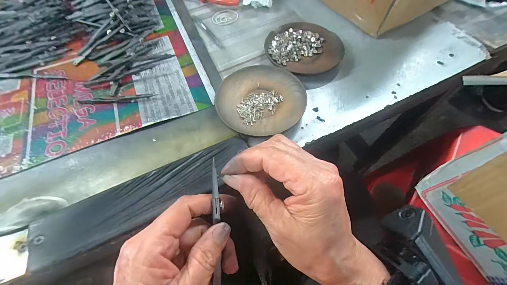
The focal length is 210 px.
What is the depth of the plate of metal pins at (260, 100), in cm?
28.3
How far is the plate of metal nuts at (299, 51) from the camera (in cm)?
33.2
